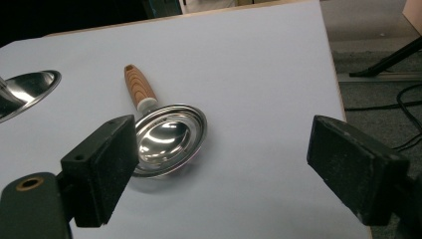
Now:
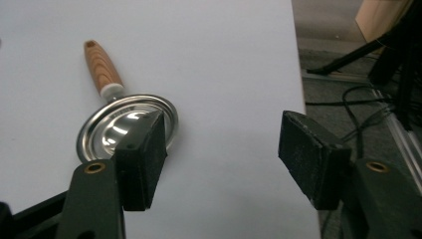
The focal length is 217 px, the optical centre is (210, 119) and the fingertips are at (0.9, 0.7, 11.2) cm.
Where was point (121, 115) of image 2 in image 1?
[156, 125]
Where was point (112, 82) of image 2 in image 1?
[146, 97]
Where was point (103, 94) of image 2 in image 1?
[139, 108]
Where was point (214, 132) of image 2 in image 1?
[243, 137]
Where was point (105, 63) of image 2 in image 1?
[140, 81]
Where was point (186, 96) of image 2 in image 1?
[215, 103]
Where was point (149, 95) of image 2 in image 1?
[180, 105]
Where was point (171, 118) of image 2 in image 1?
[201, 124]
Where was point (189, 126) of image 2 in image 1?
[219, 131]
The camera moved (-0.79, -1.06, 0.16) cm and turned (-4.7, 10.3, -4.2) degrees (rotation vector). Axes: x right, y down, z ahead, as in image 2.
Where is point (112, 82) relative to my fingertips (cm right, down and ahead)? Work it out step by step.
Match in image 1: (146, 97)
Lens distortion: small
Without the rotation = (146, 97) rotated by (4.7, -10.3, 4.2) degrees = (102, 70)
Disparity in y = 70 - 82 = -12 px
Pixels from centre = 70 - 119 = -49 px
Depth = (focal length * move down - pixels from centre * move ahead) / disparity = (217 * (-1.06) - (-49) * 0.16) / (-12) = (-230.02 - (-7.84)) / (-12) = -222.18 / (-12) = 18.5 cm
Right of the camera = (x - centre x) * depth / focal length = (112 - 210) * 18.5 / 217 = -8.4 cm
Down from the camera = (y - centre y) * depth / focal length = (82 - 119) * 18.5 / 217 = -3.2 cm
Offset = (right, down, depth) - fingertips = (-8.4, -3.2, 18.5) - (0.9, 0.7, 11.2) = (-9.3, -3.9, 7.3) cm
Between the fingers? no
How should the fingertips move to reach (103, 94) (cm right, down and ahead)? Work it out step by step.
Match in image 1: (139, 108)
Lens distortion: small
Without the rotation = (139, 108) rotated by (4.7, -10.3, 4.2) degrees = (94, 81)
Disparity in y = 81 - 94 = -13 px
Pixels from centre = 81 - 119 = -38 px
Depth = (focal length * move down - pixels from centre * move ahead) / disparity = (217 * (-1.06) - (-38) * 0.16) / (-13) = (-230.02 - (-6.08)) / (-13) = -223.94 / (-13) = 17.2 cm
Right of the camera = (x - centre x) * depth / focal length = (103 - 210) * 17.2 / 217 = -8.5 cm
Down from the camera = (y - centre y) * depth / focal length = (94 - 119) * 17.2 / 217 = -2.0 cm
Offset = (right, down, depth) - fingertips = (-8.5, -2.0, 17.2) - (0.9, 0.7, 11.2) = (-9.4, -2.7, 6.0) cm
Between the fingers? no
